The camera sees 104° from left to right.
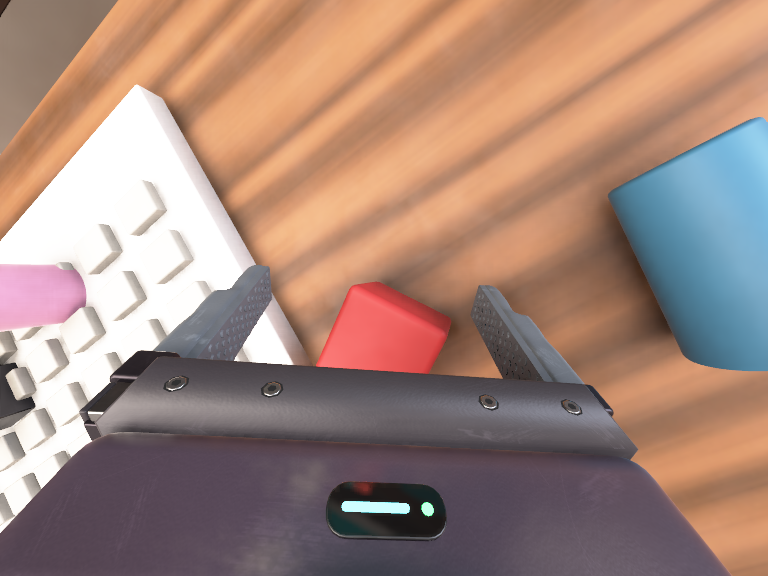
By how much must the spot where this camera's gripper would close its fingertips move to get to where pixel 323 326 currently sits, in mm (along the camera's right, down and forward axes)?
(-41, 27, 63)

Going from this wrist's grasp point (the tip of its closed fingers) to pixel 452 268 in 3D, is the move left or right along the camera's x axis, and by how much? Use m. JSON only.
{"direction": "right", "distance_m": 0.050}

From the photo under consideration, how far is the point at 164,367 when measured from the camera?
7.0 cm

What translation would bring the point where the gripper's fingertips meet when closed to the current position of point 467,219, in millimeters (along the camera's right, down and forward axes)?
(59, -47, 31)

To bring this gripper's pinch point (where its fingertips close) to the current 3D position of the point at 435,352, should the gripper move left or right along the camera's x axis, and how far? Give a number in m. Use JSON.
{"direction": "right", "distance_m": 0.032}

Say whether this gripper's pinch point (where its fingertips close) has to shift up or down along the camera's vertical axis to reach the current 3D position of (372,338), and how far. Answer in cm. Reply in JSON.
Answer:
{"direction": "down", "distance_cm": 2.6}

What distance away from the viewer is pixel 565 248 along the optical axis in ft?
0.592

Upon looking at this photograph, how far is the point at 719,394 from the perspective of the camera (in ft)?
0.542

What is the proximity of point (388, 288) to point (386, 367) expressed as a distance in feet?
0.186

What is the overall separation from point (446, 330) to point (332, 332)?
0.064 metres

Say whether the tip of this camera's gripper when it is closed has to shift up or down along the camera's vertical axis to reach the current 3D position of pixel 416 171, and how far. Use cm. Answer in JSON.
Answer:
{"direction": "up", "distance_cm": 8.0}

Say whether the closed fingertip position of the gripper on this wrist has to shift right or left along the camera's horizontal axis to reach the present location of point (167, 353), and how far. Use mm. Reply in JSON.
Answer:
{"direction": "left", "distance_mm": 58}

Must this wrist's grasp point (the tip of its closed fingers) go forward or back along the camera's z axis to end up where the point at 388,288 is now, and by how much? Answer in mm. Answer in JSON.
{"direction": "forward", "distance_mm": 36}

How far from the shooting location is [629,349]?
6.89 inches

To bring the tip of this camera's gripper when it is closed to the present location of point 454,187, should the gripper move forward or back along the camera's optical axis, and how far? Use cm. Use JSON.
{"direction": "forward", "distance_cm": 3.2}

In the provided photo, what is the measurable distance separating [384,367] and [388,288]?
5.7cm

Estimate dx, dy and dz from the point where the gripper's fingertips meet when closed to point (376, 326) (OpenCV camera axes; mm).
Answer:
(1, 19, -1)

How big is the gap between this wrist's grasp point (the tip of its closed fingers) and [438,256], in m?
0.060

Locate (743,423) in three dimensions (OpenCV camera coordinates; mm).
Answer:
(196, 74, 163)

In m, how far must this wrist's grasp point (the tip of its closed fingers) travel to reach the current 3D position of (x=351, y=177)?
0.097
